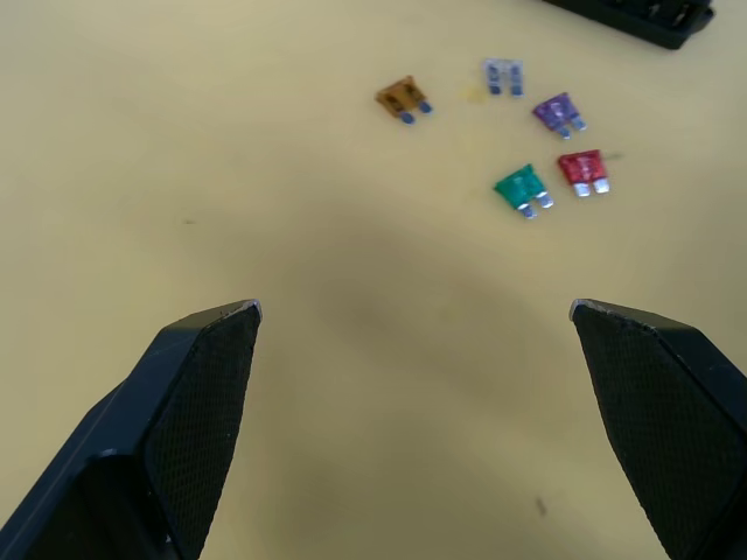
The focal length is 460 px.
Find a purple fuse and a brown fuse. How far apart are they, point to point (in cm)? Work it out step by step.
Purple fuse: at (559, 114), depth ≈ 20.0 cm
Brown fuse: at (402, 97), depth ≈ 19.4 cm
Difference across the image ≈ 7.0 cm
Depth difference = 20.0 − 19.4 = 0.6 cm
Straight-line distance = √(difference across the image² + depth difference²) = √(7.0² + 0.6²) = 7.0 cm
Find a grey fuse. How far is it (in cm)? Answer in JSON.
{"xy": [503, 76], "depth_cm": 20.9}
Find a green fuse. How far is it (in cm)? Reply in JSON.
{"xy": [523, 189], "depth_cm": 18.1}
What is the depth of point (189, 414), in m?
0.067
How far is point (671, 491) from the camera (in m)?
0.070
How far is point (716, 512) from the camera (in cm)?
6.1
